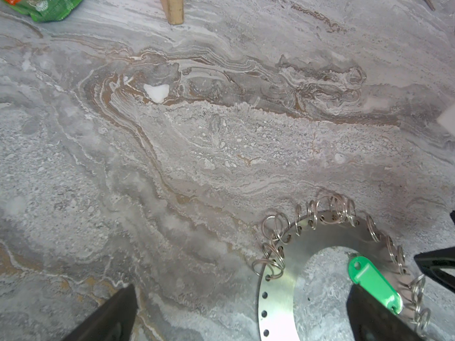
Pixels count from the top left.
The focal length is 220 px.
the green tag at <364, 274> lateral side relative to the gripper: right
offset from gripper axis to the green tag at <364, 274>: 4.1 in right; 2.6 in down
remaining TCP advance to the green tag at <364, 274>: 2.6 in
